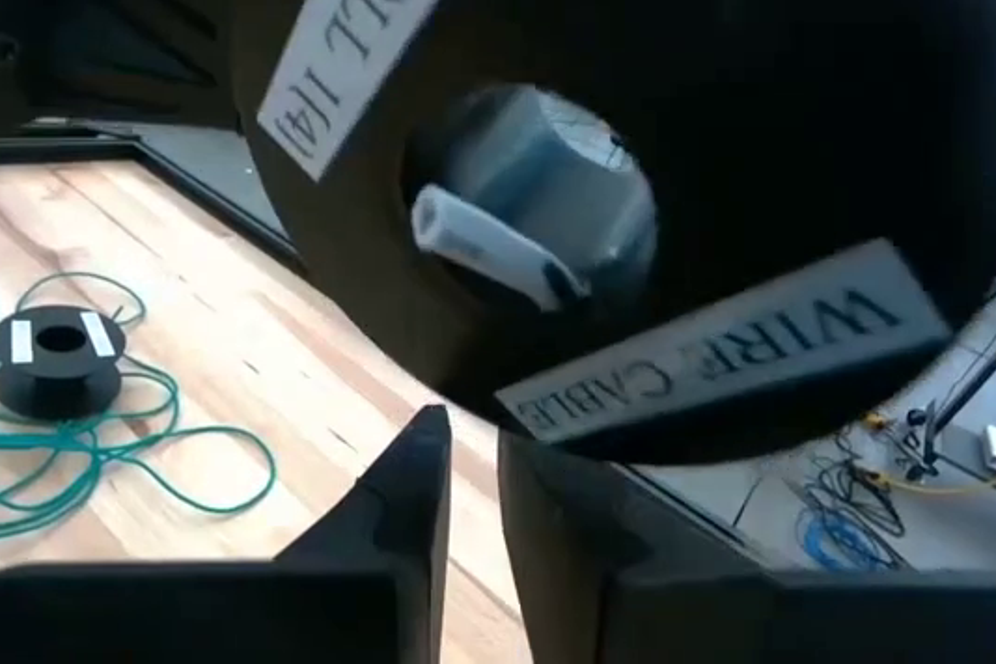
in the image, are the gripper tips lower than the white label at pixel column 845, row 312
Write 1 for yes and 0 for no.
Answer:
1.
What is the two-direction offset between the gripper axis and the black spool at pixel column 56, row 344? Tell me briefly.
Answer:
Move the gripper 222mm left and 74mm down.
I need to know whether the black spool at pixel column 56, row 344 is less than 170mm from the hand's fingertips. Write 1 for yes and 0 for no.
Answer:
0
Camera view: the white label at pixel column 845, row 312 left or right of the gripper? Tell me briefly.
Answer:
Looks like right.
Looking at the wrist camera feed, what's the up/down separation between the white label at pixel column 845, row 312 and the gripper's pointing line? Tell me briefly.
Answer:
That's 42mm up, gripper frame.
